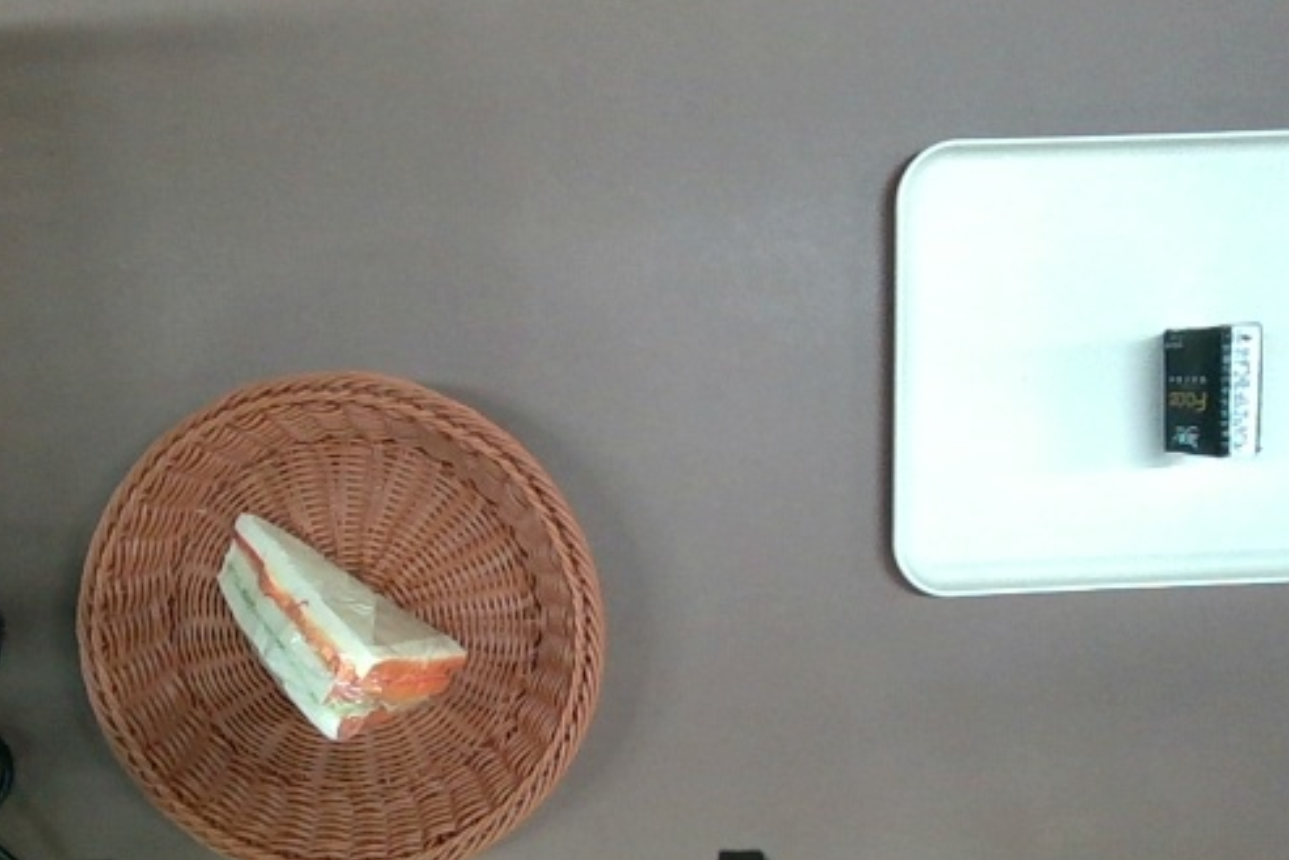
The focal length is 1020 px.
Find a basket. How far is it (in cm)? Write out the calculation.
Position in the image: (385, 474)
Endpoints: (79, 629), (602, 629)
Apparent size = 602 − 79 = 523 px
True size ≈ 29.4 cm
Depth = focal length × true size ÷ apparent size = 1020 × 29.4 ÷ 523 = 57.3 cm
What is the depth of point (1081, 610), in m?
0.625
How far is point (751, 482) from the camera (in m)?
0.612
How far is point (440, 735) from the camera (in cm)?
63.3
